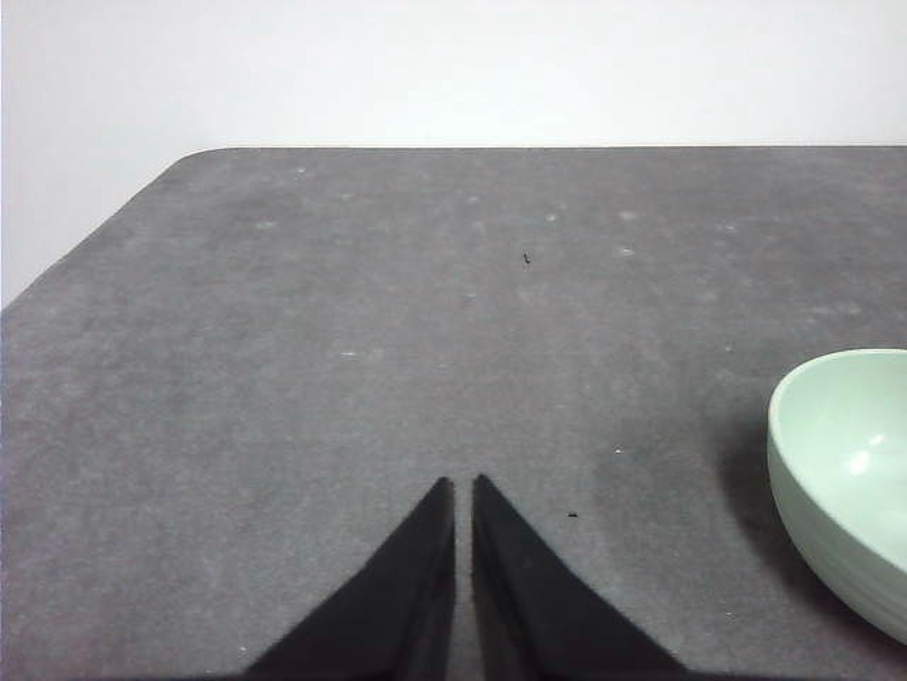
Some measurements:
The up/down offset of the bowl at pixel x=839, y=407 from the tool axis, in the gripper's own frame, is 2.0 in down.
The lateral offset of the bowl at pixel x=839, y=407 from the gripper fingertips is 6.2 in to the right.
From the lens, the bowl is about 10.8 in away.
